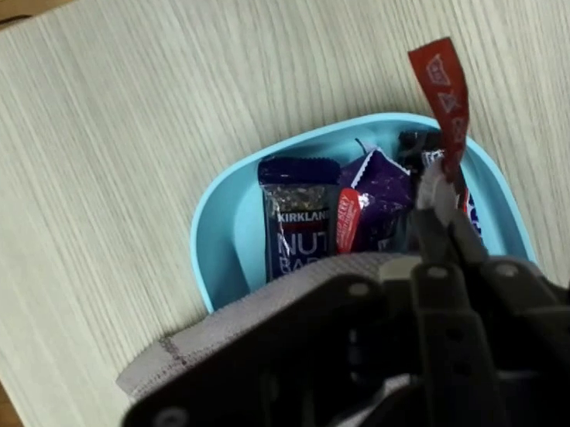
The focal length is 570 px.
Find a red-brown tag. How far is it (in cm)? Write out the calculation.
Position in the image: (445, 97)
Edge pixels: (429, 43), (463, 152)
Span in the image = sqrt((463 - 429)**2 + (152 - 43)**2) = 114 px
Physical span ~ 3.5 cm
Depth = focal length * physical span / span in the image = 570 * 3.5 / 114 = 17.5 cm
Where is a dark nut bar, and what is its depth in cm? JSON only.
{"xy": [302, 216], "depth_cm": 32.2}
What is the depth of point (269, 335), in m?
0.107
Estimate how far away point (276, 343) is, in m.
0.104
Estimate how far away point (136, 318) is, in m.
0.394
